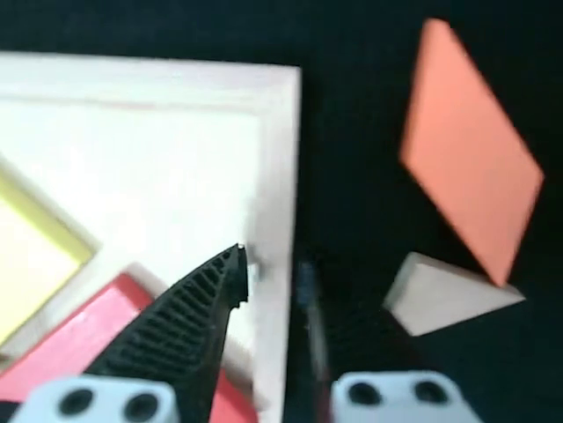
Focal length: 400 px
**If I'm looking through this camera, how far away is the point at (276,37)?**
Roughly 0.103m.

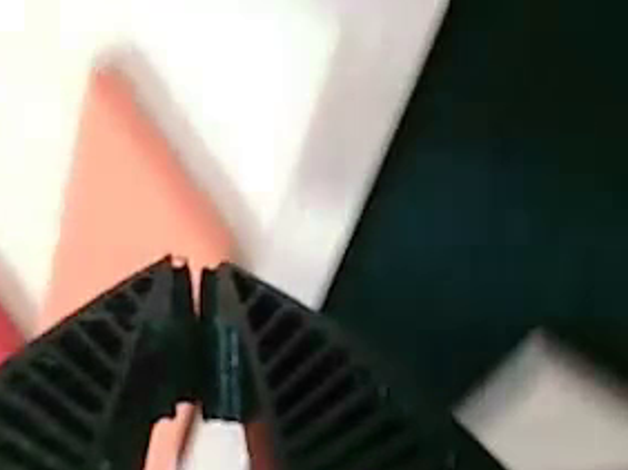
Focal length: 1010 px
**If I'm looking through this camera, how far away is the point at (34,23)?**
Roughly 0.135m.

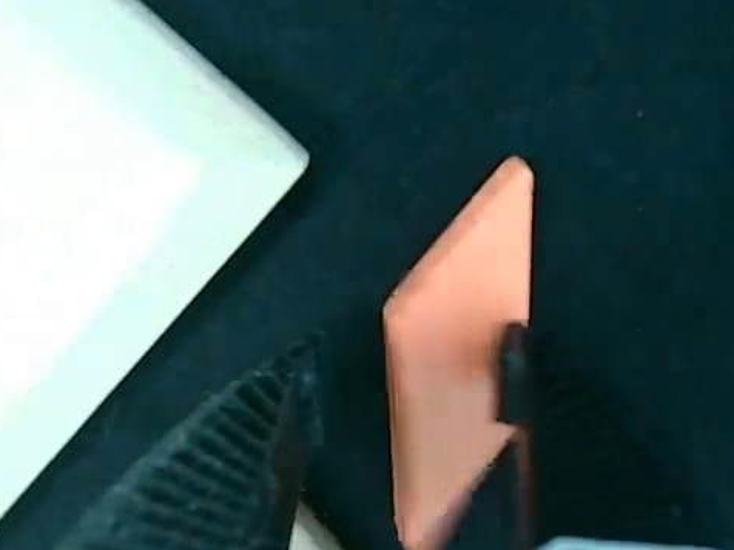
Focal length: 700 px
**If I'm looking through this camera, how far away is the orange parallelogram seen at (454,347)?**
Roughly 0.123m.

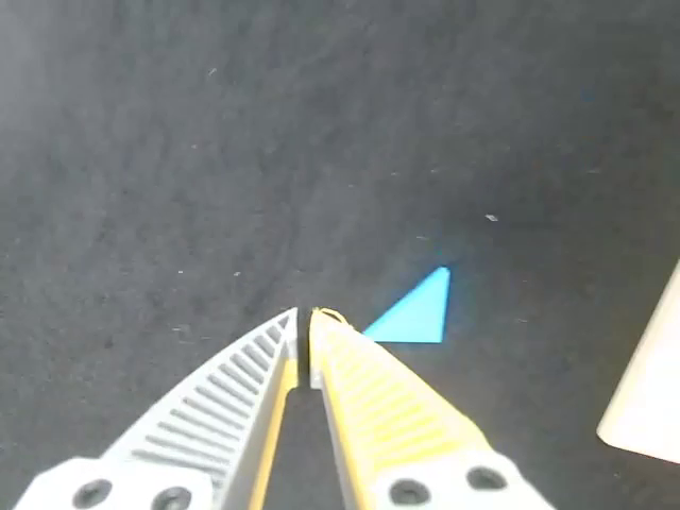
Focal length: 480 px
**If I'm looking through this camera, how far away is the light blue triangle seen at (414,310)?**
Roughly 0.206m.

